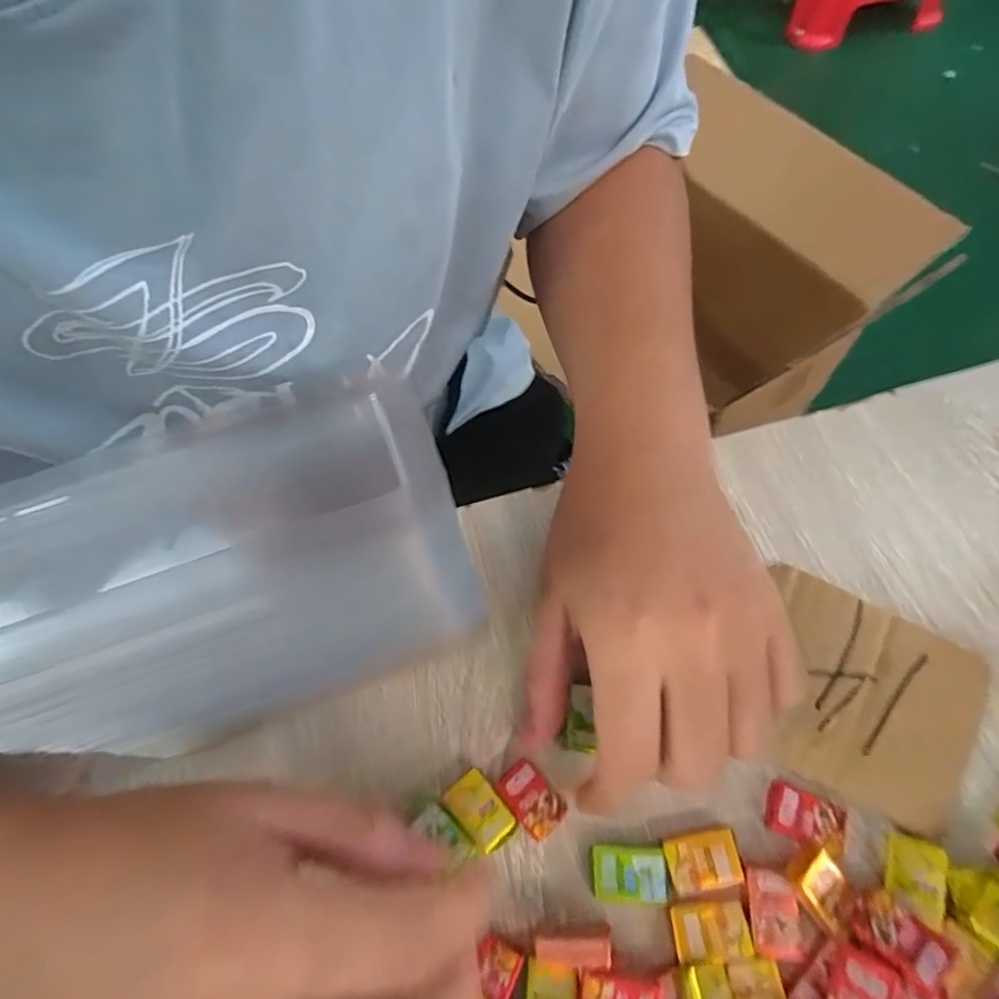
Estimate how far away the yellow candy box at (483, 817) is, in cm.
21.6
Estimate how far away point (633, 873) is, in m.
0.202
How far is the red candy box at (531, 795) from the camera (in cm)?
21.8
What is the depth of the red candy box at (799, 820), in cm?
21.2
